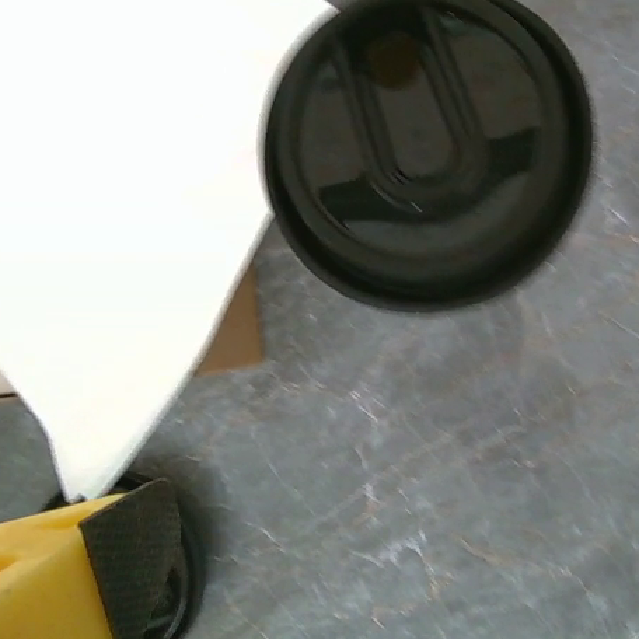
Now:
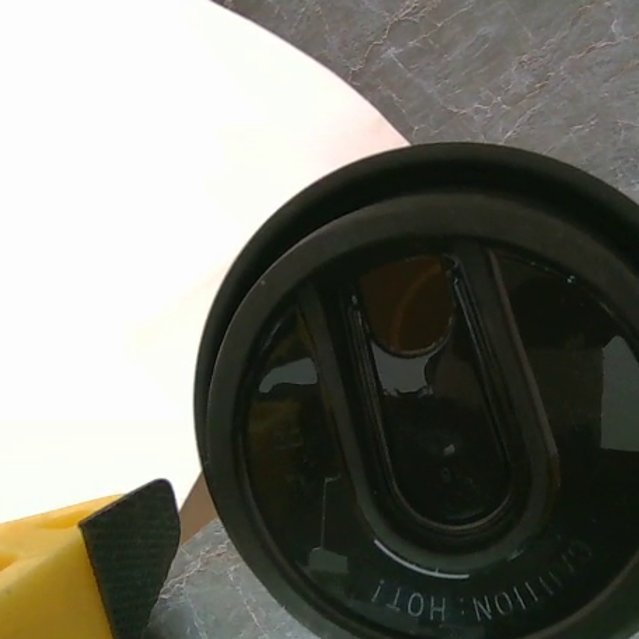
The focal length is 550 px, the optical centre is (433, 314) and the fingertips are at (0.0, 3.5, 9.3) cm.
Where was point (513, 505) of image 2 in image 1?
[456, 157]
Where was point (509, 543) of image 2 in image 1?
[456, 178]
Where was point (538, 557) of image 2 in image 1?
[474, 186]
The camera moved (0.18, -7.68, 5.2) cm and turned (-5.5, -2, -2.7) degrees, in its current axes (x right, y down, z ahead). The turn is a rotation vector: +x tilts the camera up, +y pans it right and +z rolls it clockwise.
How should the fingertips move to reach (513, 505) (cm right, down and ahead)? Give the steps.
In image 1: (456, 157)
Lens distortion: small
Without the rotation = (456, 157) rotated by (5.5, 2, 2.7) degrees = (485, 99)
Parallax in y = 99 - 505 = -406 px
Pixels from centre = 99 - 314 = -215 px
Depth = (focal length * move down - pixels from centre * move ahead) / parallax = (550 * (-7.68) - (-215) * 5.2) / (-406) = (-4224 - (-1118)) / (-406) = -3106 / (-406) = 7.7 cm
Right of the camera = (x - centre x) * depth / focal length = (513 - 433) * 7.7 / 550 = 1.1 cm
Down from the camera = (y - centre y) * depth / focal length = (505 - 314) * 7.7 / 550 = 2.7 cm
Offset = (right, down, depth) - fingertips = (1.1, 2.7, 7.7) - (0.0, 3.5, 9.3) = (1.1, -0.8, -1.6) cm
Between the fingers? maybe
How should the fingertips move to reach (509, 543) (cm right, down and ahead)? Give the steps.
In image 1: (456, 178)
Lens distortion: small
Without the rotation = (456, 178) rotated by (5.5, 2, 2.7) degrees = (484, 122)
Parallax in y = 122 - 543 = -421 px
Pixels from centre = 122 - 314 = -192 px
Depth = (focal length * move down - pixels from centre * move ahead) / parallax = (550 * (-7.68) - (-192) * 5.2) / (-421) = (-4224 - (-998.4)) / (-421) = -3225.6 / (-421) = 7.7 cm
Right of the camera = (x - centre x) * depth / focal length = (509 - 433) * 7.7 / 550 = 1.1 cm
Down from the camera = (y - centre y) * depth / focal length = (543 - 314) * 7.7 / 550 = 3.2 cm
Offset = (right, down, depth) - fingertips = (1.1, 3.2, 7.7) - (0.0, 3.5, 9.3) = (1.1, -0.3, -1.6) cm
Between the fingers? maybe
